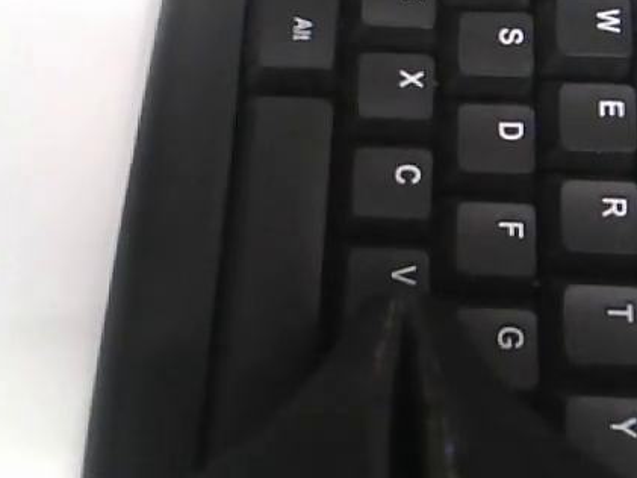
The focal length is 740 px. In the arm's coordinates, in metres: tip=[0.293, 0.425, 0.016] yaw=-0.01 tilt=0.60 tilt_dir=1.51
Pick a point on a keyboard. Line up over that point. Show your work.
Keyboard: at (553, 91)
Spot straight below the gripper: (402, 390)
Error right in the image ≈ 0.028 m
Error up in the image ≈ 0.055 m
Image right, in the arm's axes = (cos(yaw), sin(yaw)) = (cos(-0.01), sin(-0.01)) = (1.000, -0.010)
Image up, in the arm's axes = (-sin(yaw), cos(yaw)) = (0.010, 1.000)
Move = error right × image right + error up × image up = 0.028 × (1.000, -0.010) + 0.055 × (0.010, 1.000) = (0.029, 0.055) m
New position = tip + move = (0.293, 0.425) + (0.029, 0.055) = (0.322, 0.480) m
Length of the move = √(0.029² + 0.055²) = 0.062 m
Lined up to begin with (within 0.02 m)? 0.062 ≥ 0.02, so no
